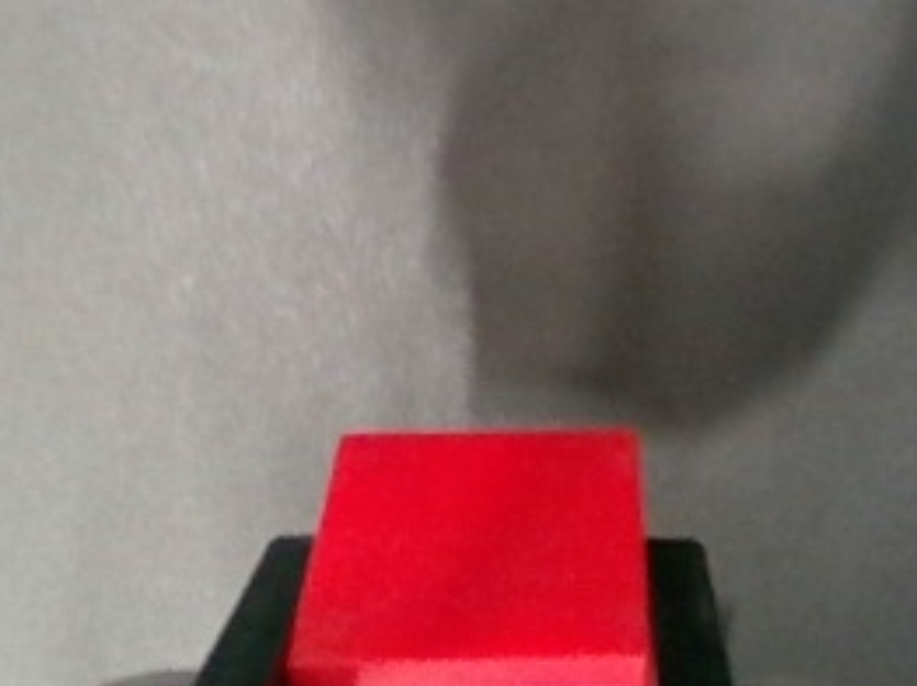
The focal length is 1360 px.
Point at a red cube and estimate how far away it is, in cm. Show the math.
Location: (470, 659)
Edges: (288, 661), (652, 661)
Size in the image = 652 - 288 = 364 px
True size: about 3.3 cm
Depth = focal length * true size / size in the image = 1360 * 3.3 / 364 = 12.3 cm
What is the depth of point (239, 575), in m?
0.207
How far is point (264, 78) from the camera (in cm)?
16.6
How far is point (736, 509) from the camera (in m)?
0.192
